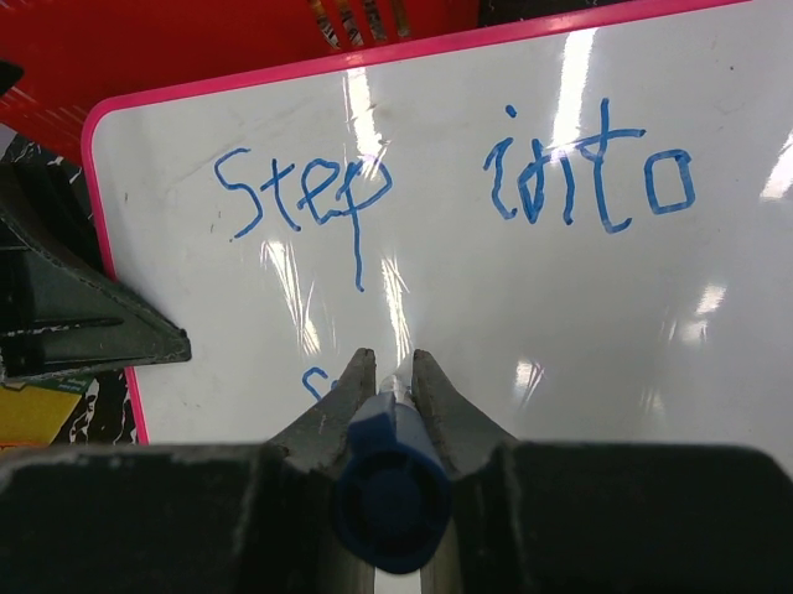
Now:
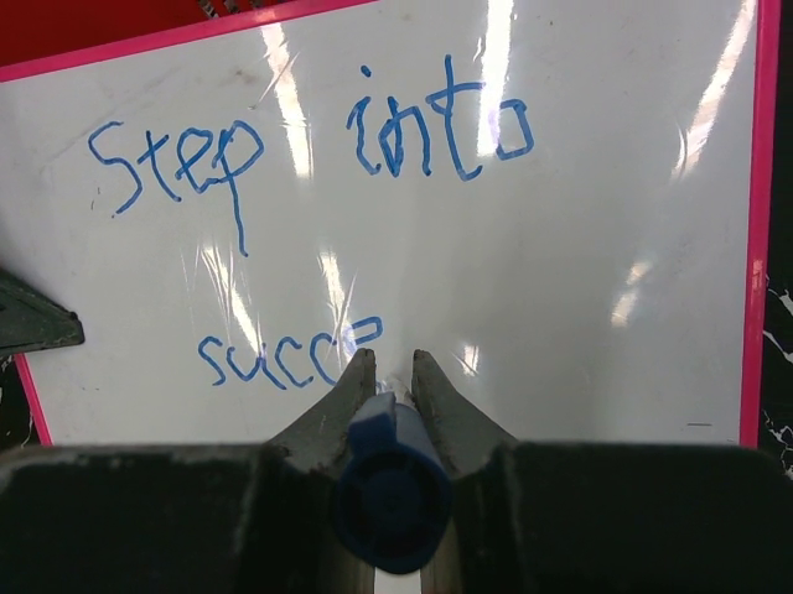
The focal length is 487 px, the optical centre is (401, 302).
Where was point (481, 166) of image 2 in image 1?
[630, 219]
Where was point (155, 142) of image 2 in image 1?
[280, 171]
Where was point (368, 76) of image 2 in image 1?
[513, 116]
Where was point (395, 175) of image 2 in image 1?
[532, 221]
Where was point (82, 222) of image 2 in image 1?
[200, 243]
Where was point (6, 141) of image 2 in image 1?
[138, 162]
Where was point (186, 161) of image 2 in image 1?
[309, 191]
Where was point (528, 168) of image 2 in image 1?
[685, 225]
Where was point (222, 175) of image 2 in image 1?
[345, 207]
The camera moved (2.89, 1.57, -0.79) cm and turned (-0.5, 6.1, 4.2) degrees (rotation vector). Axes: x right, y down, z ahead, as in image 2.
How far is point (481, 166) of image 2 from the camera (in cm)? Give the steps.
In image 1: (630, 219)
Lens distortion: small
Corrected for the turn = (630, 219) rotated by (0.5, -6.1, -4.2) degrees = (563, 204)
Parallax in x = 563 - 481 = 82 px
Pixels from centre = 563 - 401 = 162 px
Depth = (focal length * move right - pixels from centre * move ahead) / parallax = (487 * 2.89 - 162 * (-0.79)) / 82 = (1407.43 - (-127.98)) / 82 = 1535.41 / 82 = 18.7 cm
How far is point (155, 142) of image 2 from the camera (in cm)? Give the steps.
In image 1: (280, 171)
Lens distortion: small
Corrected for the turn = (280, 171) rotated by (0.5, -6.1, -4.2) degrees = (213, 173)
Parallax in x = 213 - 155 = 58 px
Pixels from centre = 213 - 401 = -188 px
Depth = (focal length * move right - pixels from centre * move ahead) / parallax = (487 * 2.89 - (-188) * (-0.79)) / 58 = (1407.43 - 148.52) / 58 = 1258.91 / 58 = 21.7 cm
